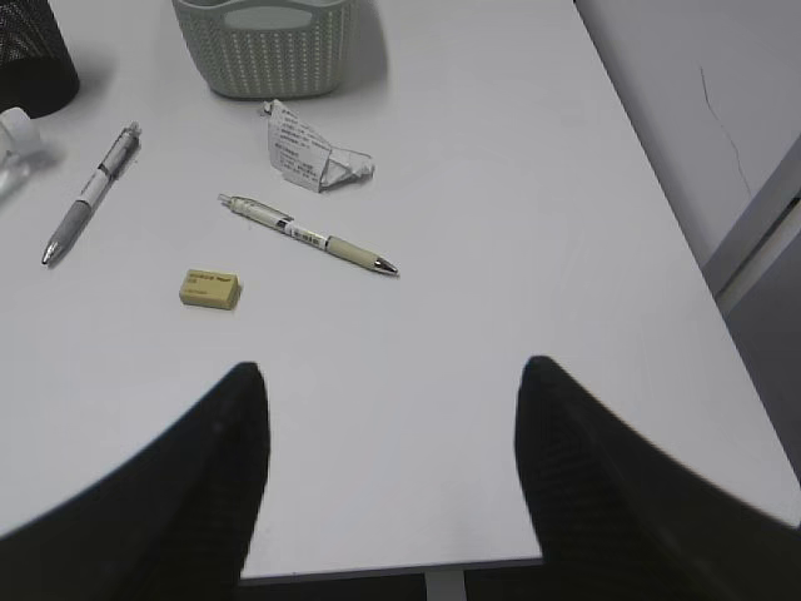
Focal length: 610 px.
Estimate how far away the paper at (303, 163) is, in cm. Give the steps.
True size ≈ 4.2 cm
Edge pixels: (292, 182), (320, 135)
Apparent size = √((320 − 292)² + (182 − 135)²) = 55 px
Depth = focal length × true size ÷ apparent size = 610 × 4.2 ÷ 55 = 46.6 cm
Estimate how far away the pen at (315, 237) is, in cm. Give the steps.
True size ≈ 14.8 cm
Edge pixels: (219, 195), (398, 273)
Apparent size = √((398 − 219)² + (273 − 195)²) = 195 px
Depth = focal length × true size ÷ apparent size = 610 × 14.8 ÷ 195 = 46.3 cm
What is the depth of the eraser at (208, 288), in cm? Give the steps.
True size ≈ 3.6 cm
Edge pixels: (181, 286), (238, 292)
Apparent size = √((238 − 181)² + (292 − 286)²) = 57 px
Depth = focal length × true size ÷ apparent size = 610 × 3.6 ÷ 57 = 38.5 cm
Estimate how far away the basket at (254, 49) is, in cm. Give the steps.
True size ≈ 12.6 cm
Edge pixels: (189, 49), (348, 49)
Apparent size = 348 − 189 = 159 px
Depth = focal length × true size ÷ apparent size = 610 × 12.6 ÷ 159 = 48.3 cm
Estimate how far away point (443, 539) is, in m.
0.321
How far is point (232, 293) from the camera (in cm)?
39.9
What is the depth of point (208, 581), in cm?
8.5
